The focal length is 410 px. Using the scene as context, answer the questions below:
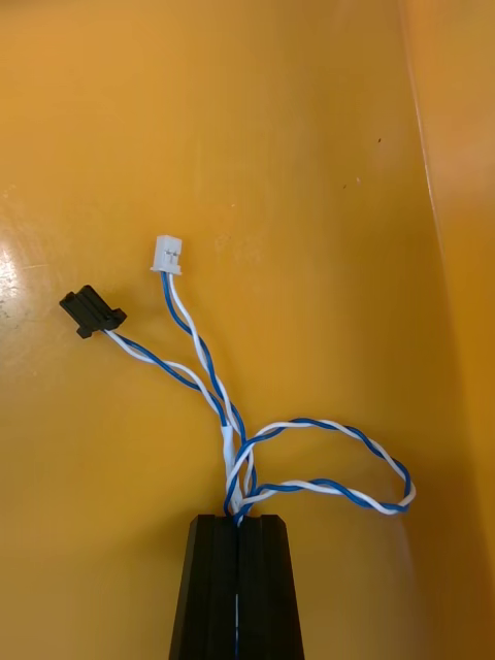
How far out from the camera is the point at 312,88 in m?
0.10

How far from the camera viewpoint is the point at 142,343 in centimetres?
10.5

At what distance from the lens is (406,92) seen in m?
0.10

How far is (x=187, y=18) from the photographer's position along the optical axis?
98 millimetres

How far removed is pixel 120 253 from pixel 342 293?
0.06 metres

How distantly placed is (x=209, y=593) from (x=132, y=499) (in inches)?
1.39

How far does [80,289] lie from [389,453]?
0.306 feet

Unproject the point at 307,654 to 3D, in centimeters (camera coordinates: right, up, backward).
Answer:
(2.0, -9.4, -11.7)

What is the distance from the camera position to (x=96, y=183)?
10.0cm

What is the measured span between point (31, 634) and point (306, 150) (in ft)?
0.48

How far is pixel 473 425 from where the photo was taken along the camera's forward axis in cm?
11.1

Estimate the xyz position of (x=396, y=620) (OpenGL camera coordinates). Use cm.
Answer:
(4.7, -8.6, -11.9)

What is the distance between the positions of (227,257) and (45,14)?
0.07m

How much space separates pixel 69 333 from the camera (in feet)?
0.34

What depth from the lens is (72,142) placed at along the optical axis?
0.10 m

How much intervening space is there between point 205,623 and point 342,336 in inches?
2.82

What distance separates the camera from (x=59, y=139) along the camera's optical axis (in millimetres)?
98

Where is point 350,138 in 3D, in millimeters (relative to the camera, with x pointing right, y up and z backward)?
(29, 49, -104)
